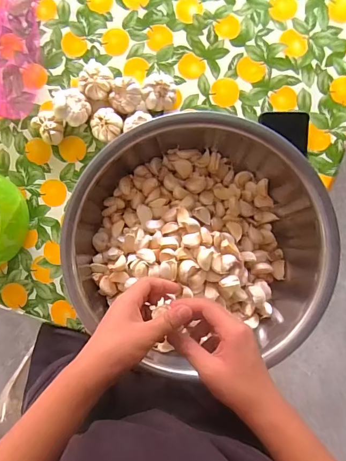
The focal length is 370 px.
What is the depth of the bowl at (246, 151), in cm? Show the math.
Endpoints: (59, 244), (340, 244)
True size ~ 43.7 cm
Size in pixels = 340 - 59 = 281 px
Depth = focal length * true size / size in pixels = 370 * 43.7 / 281 = 57.5 cm
